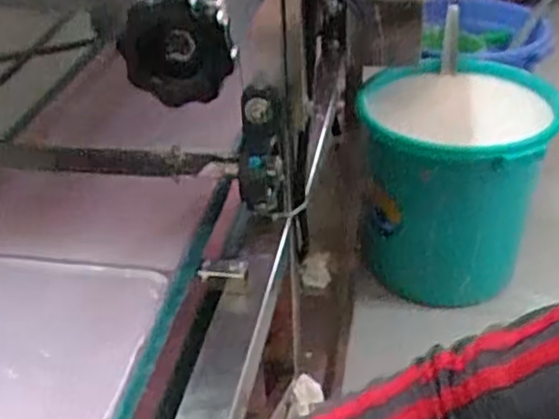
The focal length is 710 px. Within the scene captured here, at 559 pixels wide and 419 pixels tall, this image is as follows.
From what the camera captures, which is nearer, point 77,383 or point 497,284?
point 77,383

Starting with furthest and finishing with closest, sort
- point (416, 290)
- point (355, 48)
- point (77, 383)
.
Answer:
point (416, 290) → point (355, 48) → point (77, 383)

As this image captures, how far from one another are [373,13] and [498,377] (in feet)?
2.778

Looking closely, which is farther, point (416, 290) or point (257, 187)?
point (416, 290)

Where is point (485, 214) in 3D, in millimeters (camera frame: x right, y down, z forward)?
(327, 8, 1126)

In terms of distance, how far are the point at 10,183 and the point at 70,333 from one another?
200 millimetres

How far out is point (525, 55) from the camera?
1.312m

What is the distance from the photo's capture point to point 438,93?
1.248m

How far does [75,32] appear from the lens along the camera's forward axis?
1088mm

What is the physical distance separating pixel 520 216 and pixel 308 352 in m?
0.450

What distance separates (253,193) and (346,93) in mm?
553

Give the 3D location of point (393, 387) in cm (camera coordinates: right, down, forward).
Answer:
(6.0, 9.4, 37.5)

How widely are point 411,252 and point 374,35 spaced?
0.355m

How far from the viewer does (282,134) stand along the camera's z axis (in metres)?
0.642

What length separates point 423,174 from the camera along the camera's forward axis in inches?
41.65

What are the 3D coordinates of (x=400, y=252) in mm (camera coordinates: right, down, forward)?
(201, 71, 1176)

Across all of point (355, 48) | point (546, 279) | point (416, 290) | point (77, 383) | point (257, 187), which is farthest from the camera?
point (546, 279)

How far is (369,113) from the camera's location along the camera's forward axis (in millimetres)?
1185

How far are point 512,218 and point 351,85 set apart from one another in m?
0.351

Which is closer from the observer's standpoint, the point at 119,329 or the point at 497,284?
the point at 119,329

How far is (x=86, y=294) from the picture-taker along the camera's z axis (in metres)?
0.595

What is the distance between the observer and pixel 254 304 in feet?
2.047

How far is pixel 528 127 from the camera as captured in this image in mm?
1218
